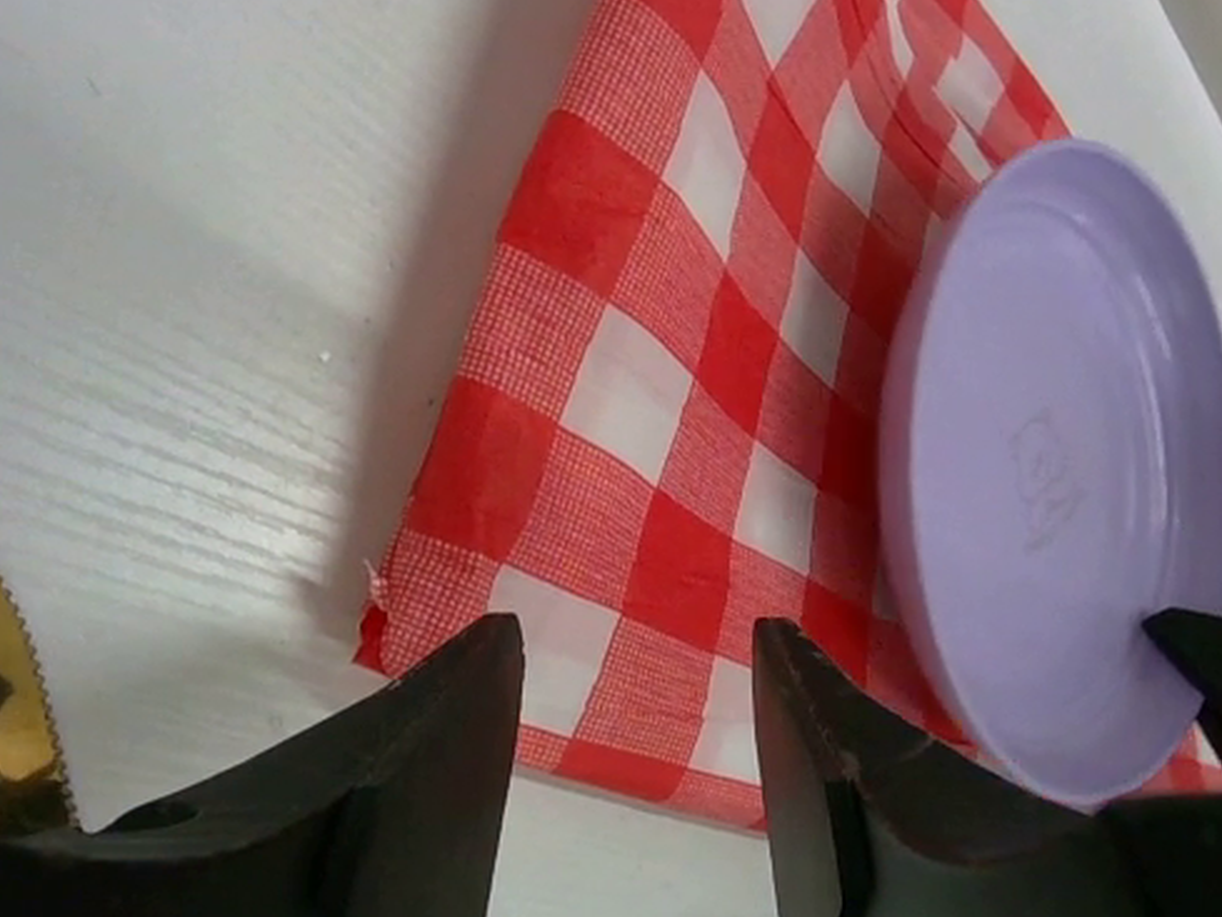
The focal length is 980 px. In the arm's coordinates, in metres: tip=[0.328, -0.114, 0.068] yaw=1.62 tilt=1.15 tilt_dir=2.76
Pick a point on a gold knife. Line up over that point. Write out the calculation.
Gold knife: at (8, 763)
Spot straight below the gripper: (437, 637)
Error right in the picture: about -0.073 m
Error up in the picture: about -0.017 m
Picture right, in the arm's axes = (cos(yaw), sin(yaw)) = (cos(1.62), sin(1.62)) = (-0.049, 0.999)
Picture up, in the arm's axes = (-sin(yaw), cos(yaw)) = (-0.999, -0.049)
Move = error right * picture right + error up * picture up = -0.073 * (-0.049, 0.999) + (-0.017) * (-0.999, -0.049) = (0.021, -0.072) m
Target = tip + move = (0.328, -0.114) + (0.021, -0.072) = (0.349, -0.186) m
Distance to move = sqrt(0.021^2 + (-0.072)^2) = 0.075 m
Lined up to begin with (within 0.02 m)? 0.075 >= 0.02, so no
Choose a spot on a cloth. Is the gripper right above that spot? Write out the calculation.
Cloth: at (790, 93)
Spot straight below the gripper: (437, 637)
Error right in the picture: about 0.080 m
Error up in the picture: about 0.134 m
Picture right, in the arm's axes = (cos(yaw), sin(yaw)) = (cos(1.62), sin(1.62)) = (-0.049, 0.999)
Picture up, in the arm's axes = (-sin(yaw), cos(yaw)) = (-0.999, -0.049)
Move = error right * picture right + error up * picture up = 0.080 * (-0.049, 0.999) + 0.134 * (-0.999, -0.049) = (-0.138, 0.073) m
Target = tip + move = (0.328, -0.114) + (-0.138, 0.073) = (0.190, -0.041) m
Distance to move = sqrt((-0.138)^2 + 0.073^2) = 0.156 m
Lined up (within 0.02 m)? 0.156 >= 0.02, so no
